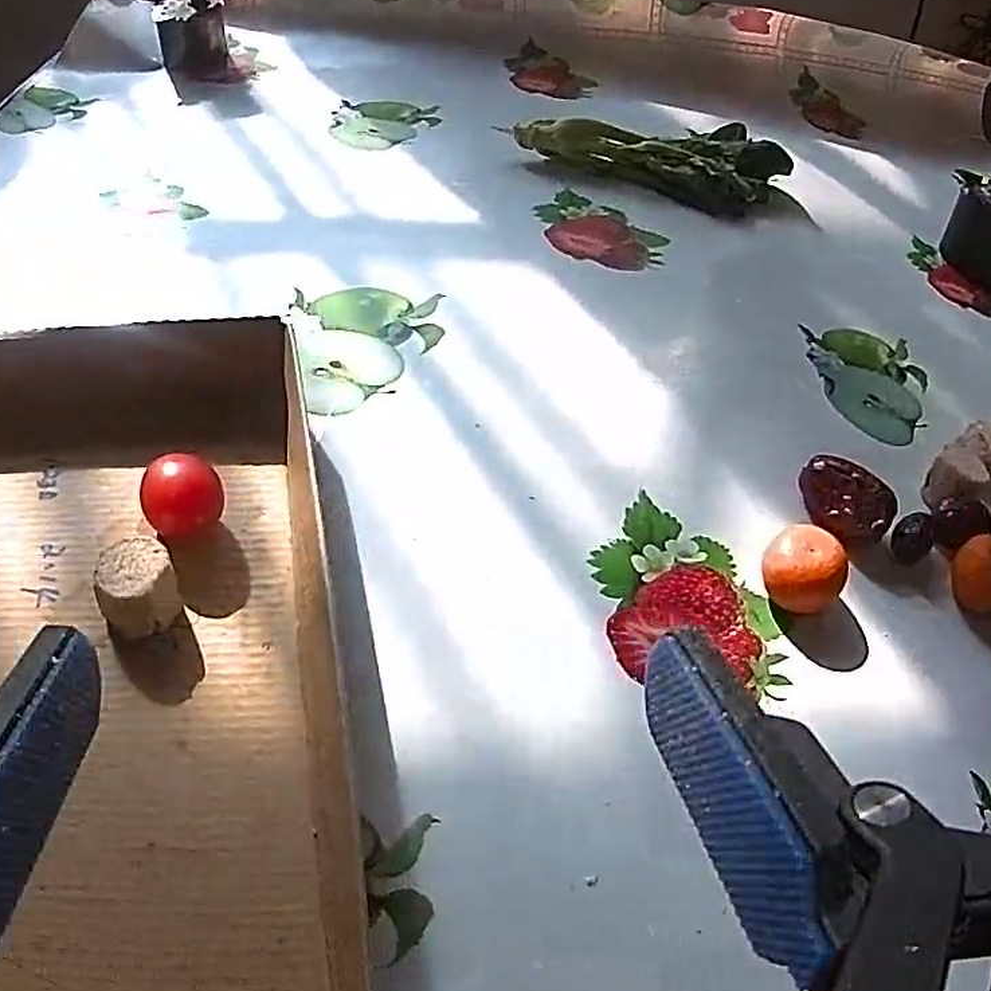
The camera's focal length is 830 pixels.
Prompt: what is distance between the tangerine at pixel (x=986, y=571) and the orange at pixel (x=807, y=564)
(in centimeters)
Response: About 8.8 cm.

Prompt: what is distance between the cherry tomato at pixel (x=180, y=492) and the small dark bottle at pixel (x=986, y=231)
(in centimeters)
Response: About 51.8 cm.

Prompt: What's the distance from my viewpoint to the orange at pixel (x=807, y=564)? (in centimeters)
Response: 25.7 cm, roughly.

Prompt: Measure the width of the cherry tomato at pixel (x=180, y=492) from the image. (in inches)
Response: Best guess: 1.1 in.

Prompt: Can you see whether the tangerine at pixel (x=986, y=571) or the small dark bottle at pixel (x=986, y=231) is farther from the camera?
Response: The small dark bottle, I'd say.

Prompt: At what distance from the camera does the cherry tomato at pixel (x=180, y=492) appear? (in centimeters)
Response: 27.3 cm or so.

